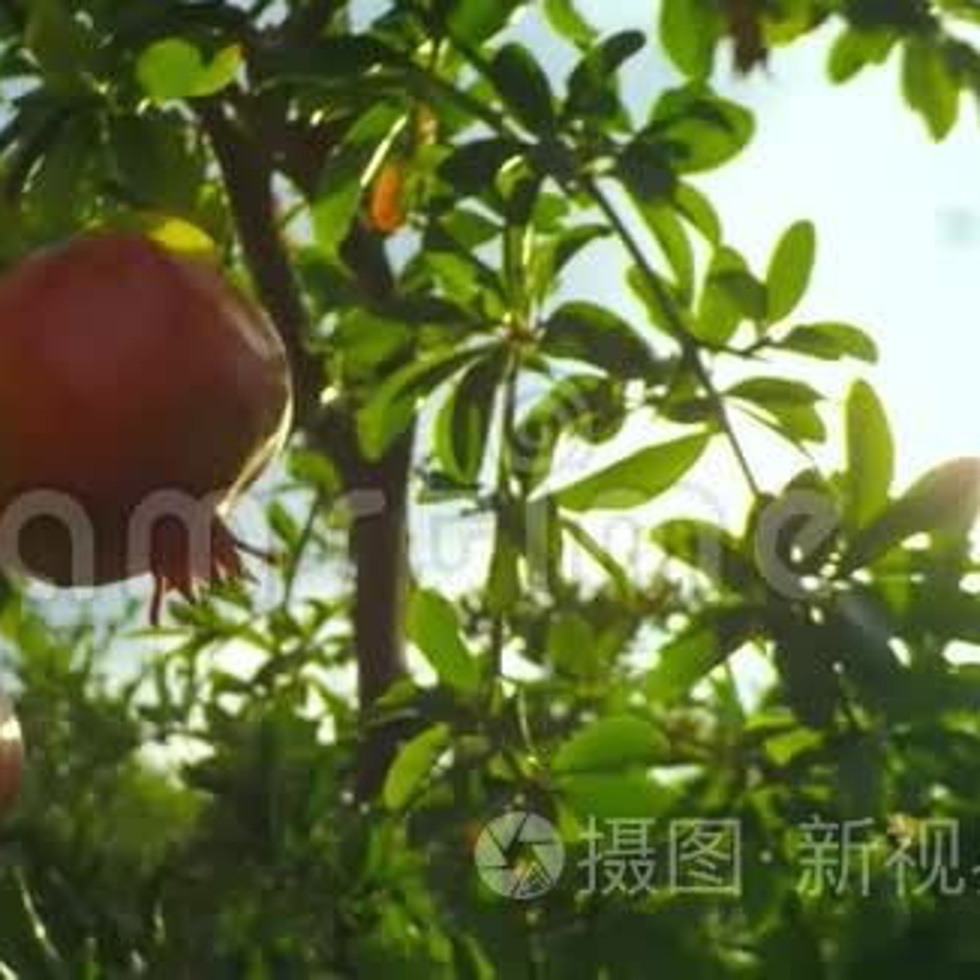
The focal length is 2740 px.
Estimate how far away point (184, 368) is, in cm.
64.6
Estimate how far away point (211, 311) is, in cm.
65.6
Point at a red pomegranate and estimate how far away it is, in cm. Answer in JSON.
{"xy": [109, 416], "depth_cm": 63.7}
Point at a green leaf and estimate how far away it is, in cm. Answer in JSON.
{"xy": [635, 476], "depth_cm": 78.1}
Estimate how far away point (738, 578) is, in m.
0.70
